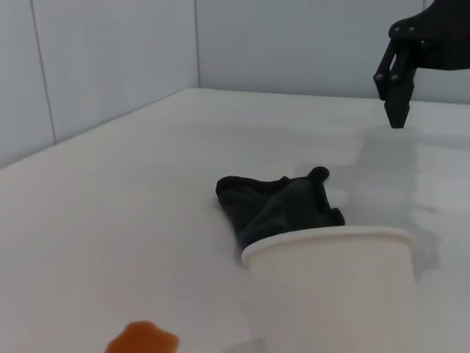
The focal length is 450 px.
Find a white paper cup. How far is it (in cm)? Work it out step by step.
Location: (335, 286)
Opposite edges: (256, 289), (414, 289)
Span in the image = 414 - 256 = 158 px
Real span ~ 10.0 cm
Depth = focal length * real span / span in the image = 450 * 10.0 / 158 = 28.5 cm
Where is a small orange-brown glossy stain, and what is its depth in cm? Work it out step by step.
Location: (141, 337)
Opposite edges: (117, 337), (177, 337)
Span in the image = 177 - 117 = 60 px
Real span ~ 3.4 cm
Depth = focal length * real span / span in the image = 450 * 3.4 / 60 = 25.5 cm
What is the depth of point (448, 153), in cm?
51.7
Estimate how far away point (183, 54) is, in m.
0.826
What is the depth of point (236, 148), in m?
0.541
